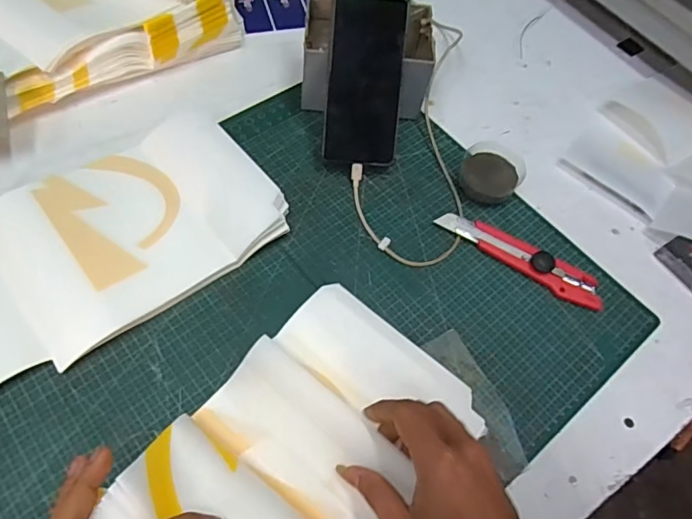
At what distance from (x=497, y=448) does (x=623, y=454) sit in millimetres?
111

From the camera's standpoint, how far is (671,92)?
67.4cm

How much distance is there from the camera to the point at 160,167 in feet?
1.658

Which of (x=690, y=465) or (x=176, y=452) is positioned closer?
(x=176, y=452)

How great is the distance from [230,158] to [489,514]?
380 mm

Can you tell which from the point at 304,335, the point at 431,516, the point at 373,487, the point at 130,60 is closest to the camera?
the point at 431,516

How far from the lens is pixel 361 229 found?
0.508 meters

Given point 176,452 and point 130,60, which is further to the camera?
point 130,60

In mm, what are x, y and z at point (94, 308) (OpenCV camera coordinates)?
(-210, 41, 417)

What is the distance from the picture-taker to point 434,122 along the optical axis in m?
0.599

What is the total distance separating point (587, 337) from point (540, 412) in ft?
0.297

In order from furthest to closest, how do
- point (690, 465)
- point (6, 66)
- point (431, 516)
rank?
1. point (690, 465)
2. point (6, 66)
3. point (431, 516)

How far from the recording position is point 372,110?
51.6cm

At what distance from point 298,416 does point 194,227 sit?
203 mm

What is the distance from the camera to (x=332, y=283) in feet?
1.520

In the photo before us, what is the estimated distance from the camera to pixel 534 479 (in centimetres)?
41.4

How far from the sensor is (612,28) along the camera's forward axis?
733 mm

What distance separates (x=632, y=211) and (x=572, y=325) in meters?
0.171

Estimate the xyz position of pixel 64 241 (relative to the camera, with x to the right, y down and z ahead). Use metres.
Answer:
(-0.247, -0.016, 0.437)

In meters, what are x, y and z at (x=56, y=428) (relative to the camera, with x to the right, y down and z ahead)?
(-0.224, 0.131, 0.386)

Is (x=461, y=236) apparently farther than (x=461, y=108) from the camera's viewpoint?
No

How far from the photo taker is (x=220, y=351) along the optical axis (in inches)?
17.02

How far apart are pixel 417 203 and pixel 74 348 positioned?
0.349 metres
